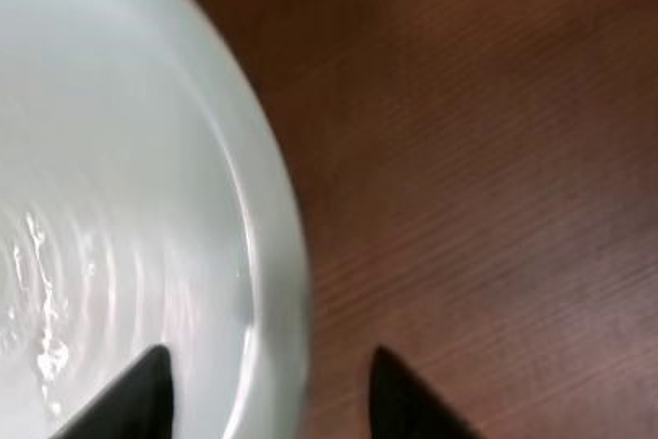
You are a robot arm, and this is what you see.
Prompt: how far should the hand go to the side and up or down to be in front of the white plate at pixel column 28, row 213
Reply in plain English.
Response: That's 0.065 m left and 0.004 m up.

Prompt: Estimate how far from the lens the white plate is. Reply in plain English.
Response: It's about 0.140 m away.

